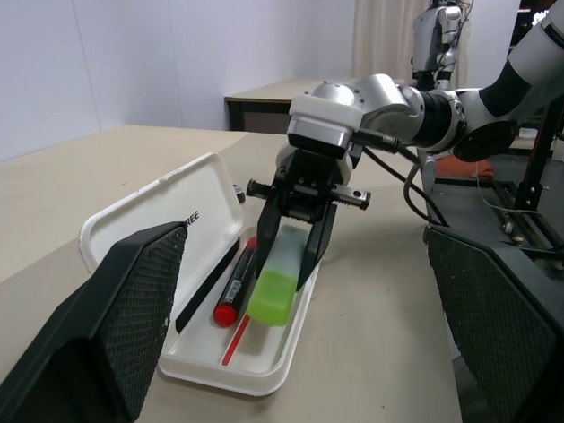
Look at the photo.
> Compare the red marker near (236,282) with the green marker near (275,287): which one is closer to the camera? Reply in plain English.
Closer: the green marker
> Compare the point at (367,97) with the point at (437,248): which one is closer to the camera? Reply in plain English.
Closer: the point at (437,248)
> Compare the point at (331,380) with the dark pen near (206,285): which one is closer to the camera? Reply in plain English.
Closer: the point at (331,380)
